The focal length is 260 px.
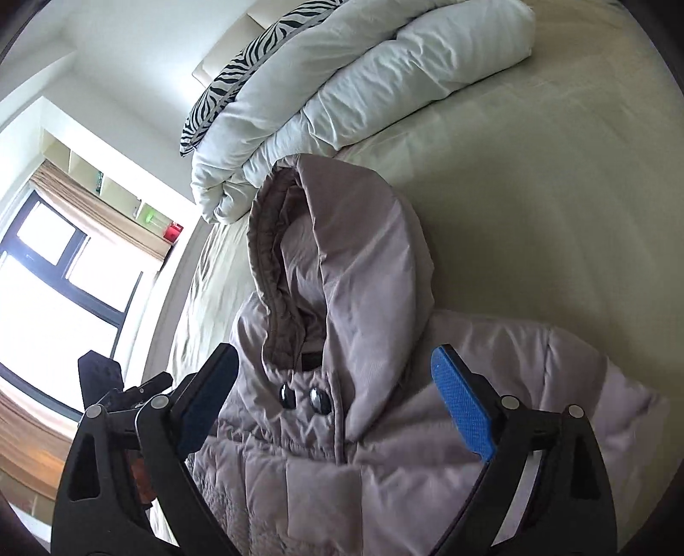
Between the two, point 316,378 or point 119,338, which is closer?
point 316,378

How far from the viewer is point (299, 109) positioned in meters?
0.454

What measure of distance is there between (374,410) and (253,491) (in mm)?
165

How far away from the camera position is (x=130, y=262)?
1.820 m

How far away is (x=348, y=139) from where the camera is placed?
466 mm

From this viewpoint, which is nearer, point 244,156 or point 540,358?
point 540,358

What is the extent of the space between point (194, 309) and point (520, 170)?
2.459ft

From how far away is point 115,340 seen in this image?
1.575 meters

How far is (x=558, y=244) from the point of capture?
6.34 inches

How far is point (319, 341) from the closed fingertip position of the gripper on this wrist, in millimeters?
136

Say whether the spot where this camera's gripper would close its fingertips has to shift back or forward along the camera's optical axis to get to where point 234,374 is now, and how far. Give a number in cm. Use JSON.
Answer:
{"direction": "back", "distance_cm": 3.0}

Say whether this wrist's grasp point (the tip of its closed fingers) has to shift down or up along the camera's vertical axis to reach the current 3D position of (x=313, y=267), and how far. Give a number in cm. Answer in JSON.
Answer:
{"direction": "up", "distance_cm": 4.3}

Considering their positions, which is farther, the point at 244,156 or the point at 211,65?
the point at 211,65

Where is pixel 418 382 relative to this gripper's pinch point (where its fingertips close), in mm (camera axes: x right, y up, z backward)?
(58, -40, -38)

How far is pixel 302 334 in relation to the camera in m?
0.273

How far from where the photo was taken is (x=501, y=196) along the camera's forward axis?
221 millimetres

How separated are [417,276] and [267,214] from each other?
22.6cm

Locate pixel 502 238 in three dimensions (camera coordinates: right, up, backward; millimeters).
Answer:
(153, 32, -203)

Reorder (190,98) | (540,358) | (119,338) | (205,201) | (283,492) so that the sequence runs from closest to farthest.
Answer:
1. (540,358)
2. (283,492)
3. (205,201)
4. (190,98)
5. (119,338)

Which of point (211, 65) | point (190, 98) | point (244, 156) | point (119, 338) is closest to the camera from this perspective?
point (244, 156)

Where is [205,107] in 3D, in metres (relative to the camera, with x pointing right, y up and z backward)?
(-0.309, 0.398, -0.482)

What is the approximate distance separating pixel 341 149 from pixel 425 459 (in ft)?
1.780

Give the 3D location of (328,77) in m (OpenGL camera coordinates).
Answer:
(-0.011, 0.370, -0.393)

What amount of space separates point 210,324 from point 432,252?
1.573 feet

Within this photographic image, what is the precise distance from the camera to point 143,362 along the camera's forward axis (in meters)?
1.068

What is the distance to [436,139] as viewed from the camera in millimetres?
330

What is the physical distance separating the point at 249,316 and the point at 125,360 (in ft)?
6.812
